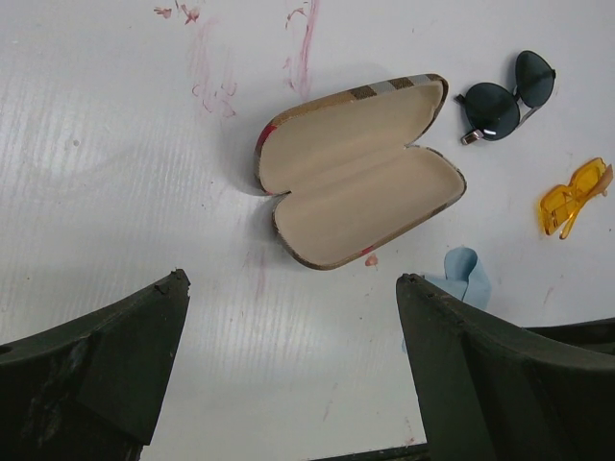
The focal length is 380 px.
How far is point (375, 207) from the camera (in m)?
0.273
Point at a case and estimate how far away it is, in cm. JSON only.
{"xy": [349, 170], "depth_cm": 28.5}
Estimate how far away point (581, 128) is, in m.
0.455
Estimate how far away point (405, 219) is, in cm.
25.9
